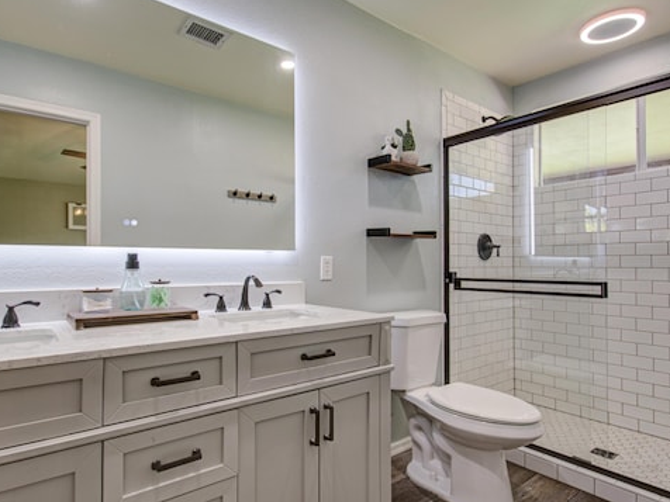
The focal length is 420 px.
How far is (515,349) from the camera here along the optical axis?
3.03 metres

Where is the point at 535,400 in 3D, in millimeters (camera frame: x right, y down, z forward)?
(1340, 998, 2883)

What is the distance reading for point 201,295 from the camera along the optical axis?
67.1 inches

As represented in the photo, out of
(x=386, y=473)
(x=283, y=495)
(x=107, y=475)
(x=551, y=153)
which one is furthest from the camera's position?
(x=551, y=153)

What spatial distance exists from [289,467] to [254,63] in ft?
5.48

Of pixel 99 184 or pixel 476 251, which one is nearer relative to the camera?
pixel 99 184

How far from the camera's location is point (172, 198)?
168cm

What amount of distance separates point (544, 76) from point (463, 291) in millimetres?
1805

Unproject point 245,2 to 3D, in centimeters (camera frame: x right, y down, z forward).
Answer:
(-41, -115, 190)

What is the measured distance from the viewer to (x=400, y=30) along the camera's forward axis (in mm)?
2557

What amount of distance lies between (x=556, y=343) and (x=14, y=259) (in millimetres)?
2903

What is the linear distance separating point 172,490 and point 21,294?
81cm

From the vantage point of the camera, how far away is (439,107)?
279 cm

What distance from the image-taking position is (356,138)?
2281mm

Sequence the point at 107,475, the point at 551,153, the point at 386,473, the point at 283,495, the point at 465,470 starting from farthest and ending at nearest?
the point at 551,153, the point at 465,470, the point at 386,473, the point at 283,495, the point at 107,475

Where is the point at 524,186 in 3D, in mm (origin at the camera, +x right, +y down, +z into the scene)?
(1262, -436, 2853)

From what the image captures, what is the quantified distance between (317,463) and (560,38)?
286cm

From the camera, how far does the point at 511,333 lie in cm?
302

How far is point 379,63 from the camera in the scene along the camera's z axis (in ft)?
7.97

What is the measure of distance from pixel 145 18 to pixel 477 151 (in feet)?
6.79

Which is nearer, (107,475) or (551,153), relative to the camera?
(107,475)

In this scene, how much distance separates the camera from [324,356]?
4.67 ft
